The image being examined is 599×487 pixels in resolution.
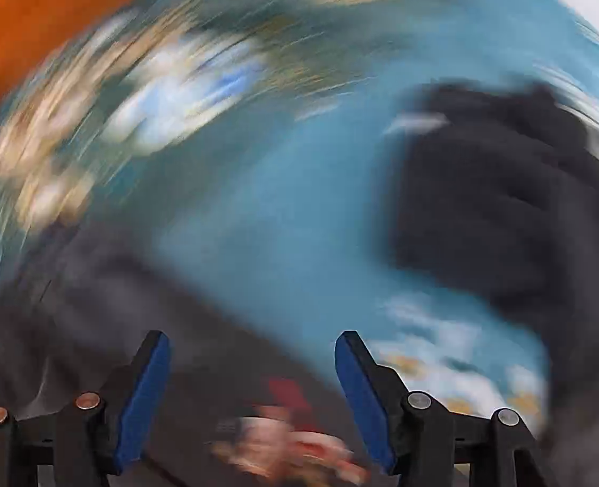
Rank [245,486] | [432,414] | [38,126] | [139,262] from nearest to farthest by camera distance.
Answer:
[432,414] < [245,486] < [139,262] < [38,126]

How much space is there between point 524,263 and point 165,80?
43.9 cm

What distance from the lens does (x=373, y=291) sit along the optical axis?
258mm

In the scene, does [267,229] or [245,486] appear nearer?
[245,486]

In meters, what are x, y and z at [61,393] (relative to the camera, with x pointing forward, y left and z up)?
(0.201, 0.198, -0.129)

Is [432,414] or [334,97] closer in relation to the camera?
[432,414]

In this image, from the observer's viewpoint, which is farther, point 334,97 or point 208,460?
point 334,97

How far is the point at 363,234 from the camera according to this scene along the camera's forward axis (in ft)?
0.91

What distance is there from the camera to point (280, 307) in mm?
251

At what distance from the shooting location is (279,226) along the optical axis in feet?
0.91

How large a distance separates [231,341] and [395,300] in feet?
0.44

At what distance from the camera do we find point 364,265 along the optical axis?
266mm

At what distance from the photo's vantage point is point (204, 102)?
338 mm

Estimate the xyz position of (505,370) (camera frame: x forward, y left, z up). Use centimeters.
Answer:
(23.0, -18.6, -10.7)

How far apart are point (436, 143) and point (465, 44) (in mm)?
312

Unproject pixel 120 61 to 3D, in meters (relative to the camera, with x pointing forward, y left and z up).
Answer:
(0.375, 0.254, 0.276)

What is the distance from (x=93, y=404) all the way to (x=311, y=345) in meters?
0.20

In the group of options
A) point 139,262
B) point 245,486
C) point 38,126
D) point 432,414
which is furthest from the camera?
point 38,126

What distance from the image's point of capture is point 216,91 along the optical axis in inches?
13.58

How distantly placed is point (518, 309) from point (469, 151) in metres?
0.14

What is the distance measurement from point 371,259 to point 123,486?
0.28 m

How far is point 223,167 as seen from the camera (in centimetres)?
30.1

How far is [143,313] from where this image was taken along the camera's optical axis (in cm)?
24.5
